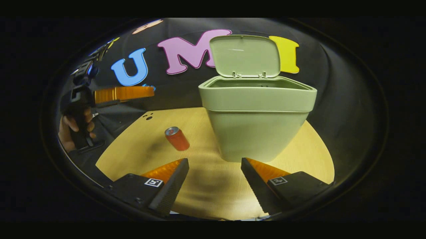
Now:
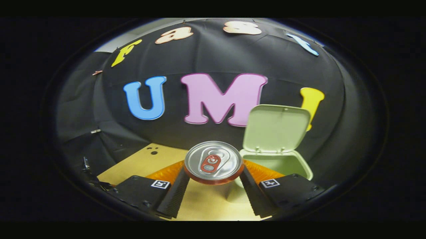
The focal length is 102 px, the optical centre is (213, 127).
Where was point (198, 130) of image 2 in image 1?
[181, 81]
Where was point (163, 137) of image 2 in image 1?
[153, 99]
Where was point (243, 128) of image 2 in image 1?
hidden
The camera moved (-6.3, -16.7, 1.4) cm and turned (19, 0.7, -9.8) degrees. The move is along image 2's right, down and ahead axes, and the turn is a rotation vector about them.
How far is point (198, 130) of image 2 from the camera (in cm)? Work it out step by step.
Same point in image 1: (181, 81)
Lens distortion: too large to triangulate
Depth: about 54.2 cm
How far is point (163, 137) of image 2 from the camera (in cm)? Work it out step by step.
Same point in image 1: (153, 99)
Lens distortion: too large to triangulate
Depth: about 63.7 cm
